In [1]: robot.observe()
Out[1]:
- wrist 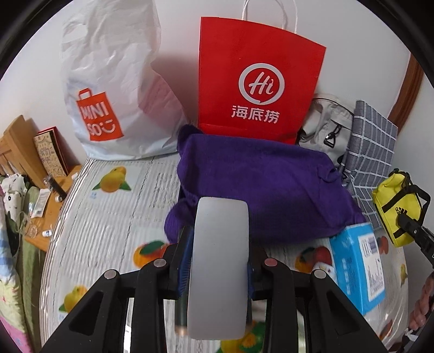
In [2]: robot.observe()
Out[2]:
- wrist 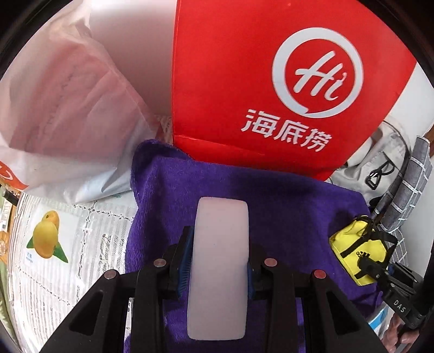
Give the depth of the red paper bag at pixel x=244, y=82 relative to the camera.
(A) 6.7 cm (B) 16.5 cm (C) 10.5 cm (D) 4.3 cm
(C) 10.5 cm
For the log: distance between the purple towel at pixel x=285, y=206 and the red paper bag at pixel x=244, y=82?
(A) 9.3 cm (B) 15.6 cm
(B) 15.6 cm
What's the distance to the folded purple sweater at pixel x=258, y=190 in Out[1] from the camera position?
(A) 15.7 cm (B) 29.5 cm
(B) 29.5 cm
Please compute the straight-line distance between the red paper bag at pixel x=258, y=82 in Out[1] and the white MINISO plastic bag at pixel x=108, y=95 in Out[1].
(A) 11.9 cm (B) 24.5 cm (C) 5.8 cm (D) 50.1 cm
(B) 24.5 cm
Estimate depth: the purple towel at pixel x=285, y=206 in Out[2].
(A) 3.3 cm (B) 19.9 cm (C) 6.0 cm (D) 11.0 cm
(B) 19.9 cm
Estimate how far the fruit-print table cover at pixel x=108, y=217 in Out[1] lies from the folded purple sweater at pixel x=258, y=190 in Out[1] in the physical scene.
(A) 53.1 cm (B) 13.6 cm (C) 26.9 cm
(C) 26.9 cm
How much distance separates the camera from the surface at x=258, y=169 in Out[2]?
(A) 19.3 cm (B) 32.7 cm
(A) 19.3 cm
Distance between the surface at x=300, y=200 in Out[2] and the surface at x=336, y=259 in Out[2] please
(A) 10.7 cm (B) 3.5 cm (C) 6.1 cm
(A) 10.7 cm
